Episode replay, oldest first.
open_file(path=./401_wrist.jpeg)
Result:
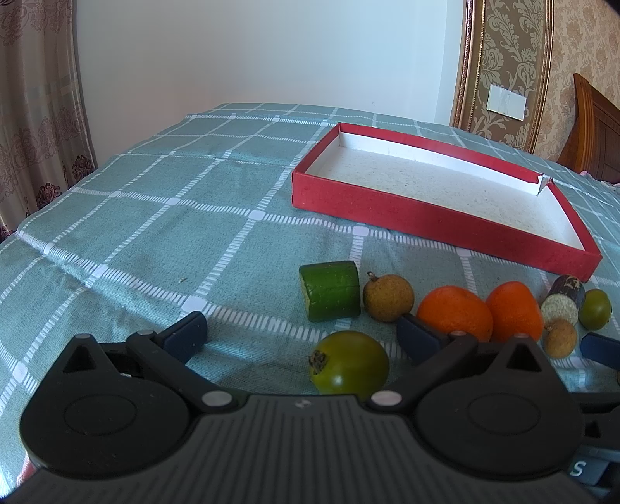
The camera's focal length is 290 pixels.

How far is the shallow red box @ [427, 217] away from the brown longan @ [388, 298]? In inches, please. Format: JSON {"answer_in": 3.7}
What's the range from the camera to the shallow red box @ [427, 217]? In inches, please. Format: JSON {"answer_in": 8.1}
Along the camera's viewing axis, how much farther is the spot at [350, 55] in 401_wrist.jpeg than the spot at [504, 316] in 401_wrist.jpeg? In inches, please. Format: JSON {"answer_in": 22.2}
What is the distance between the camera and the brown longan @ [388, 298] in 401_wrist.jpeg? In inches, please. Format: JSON {"answer_in": 5.7}
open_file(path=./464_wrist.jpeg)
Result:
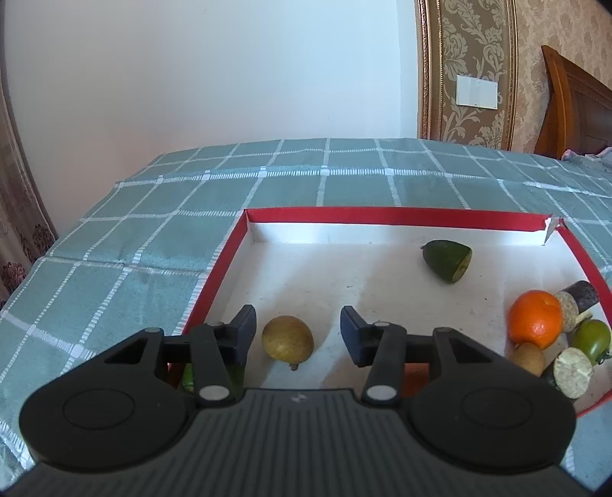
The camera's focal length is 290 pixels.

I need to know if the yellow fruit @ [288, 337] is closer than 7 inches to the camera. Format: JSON {"answer": true}
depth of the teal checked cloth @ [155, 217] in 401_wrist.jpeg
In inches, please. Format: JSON {"answer_in": 9.2}
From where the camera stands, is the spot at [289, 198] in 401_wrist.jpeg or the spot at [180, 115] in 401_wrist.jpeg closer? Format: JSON {"answer": "spot at [289, 198] in 401_wrist.jpeg"}
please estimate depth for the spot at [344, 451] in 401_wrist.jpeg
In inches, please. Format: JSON {"answer_in": 1.7}
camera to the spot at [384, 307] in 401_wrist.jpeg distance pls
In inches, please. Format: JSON {"answer_in": 5.7}
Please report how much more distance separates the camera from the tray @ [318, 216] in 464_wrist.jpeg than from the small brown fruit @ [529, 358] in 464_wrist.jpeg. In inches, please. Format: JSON {"answer_in": 5.0}
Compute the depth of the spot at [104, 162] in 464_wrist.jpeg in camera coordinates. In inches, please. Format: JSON {"answer_in": 25.9}
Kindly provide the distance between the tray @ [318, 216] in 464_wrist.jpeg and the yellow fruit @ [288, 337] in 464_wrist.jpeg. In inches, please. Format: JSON {"answer_in": 4.8}
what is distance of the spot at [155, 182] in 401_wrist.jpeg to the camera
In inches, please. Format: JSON {"answer_in": 11.4}
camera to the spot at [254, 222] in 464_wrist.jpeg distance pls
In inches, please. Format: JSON {"answer_in": 9.7}
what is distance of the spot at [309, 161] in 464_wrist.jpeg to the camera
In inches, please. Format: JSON {"answer_in": 16.7}
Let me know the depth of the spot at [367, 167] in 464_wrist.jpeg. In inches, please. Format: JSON {"answer_in": 15.3}
